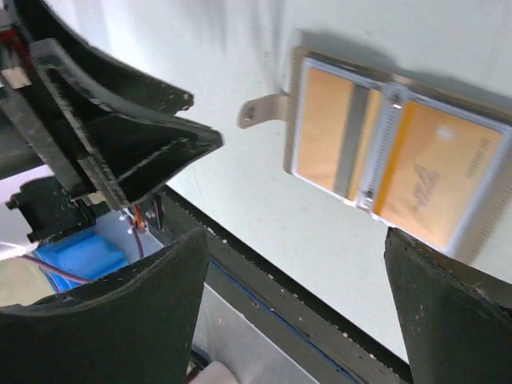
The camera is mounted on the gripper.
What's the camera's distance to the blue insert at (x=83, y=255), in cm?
72 centimetres
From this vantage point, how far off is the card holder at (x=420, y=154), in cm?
20 centimetres
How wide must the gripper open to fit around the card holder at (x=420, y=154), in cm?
9 centimetres
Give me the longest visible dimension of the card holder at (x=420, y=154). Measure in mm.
160 millimetres
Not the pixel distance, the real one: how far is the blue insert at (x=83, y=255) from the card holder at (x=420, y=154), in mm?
757 millimetres
